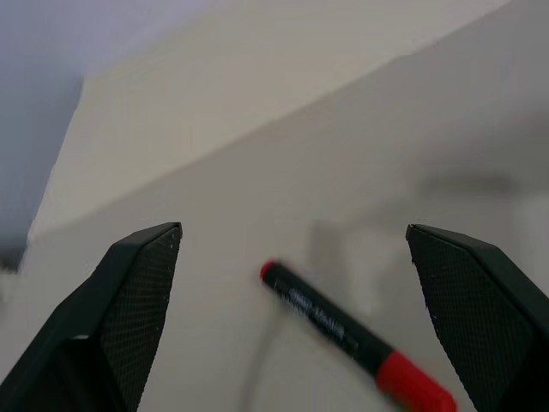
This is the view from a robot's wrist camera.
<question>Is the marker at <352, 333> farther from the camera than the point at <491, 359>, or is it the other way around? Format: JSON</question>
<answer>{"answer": "marker at <352, 333>"}</answer>
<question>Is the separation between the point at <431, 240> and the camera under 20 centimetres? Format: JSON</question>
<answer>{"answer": true}</answer>
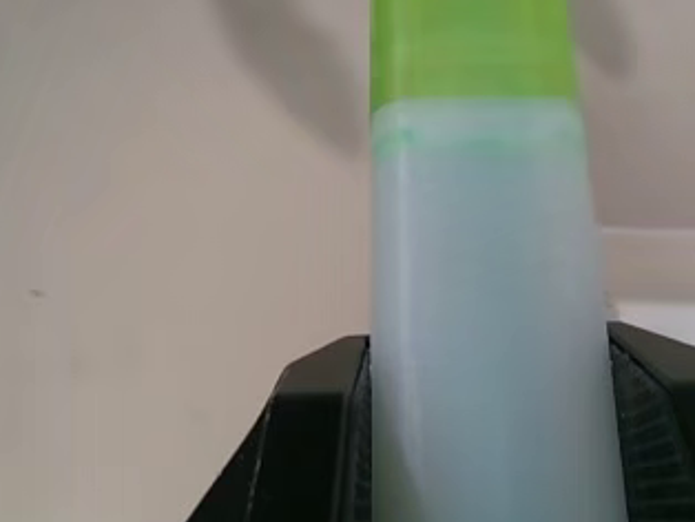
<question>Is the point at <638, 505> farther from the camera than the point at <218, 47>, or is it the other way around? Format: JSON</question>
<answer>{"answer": "point at <218, 47>"}</answer>
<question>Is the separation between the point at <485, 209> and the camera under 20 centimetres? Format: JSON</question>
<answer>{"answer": true}</answer>
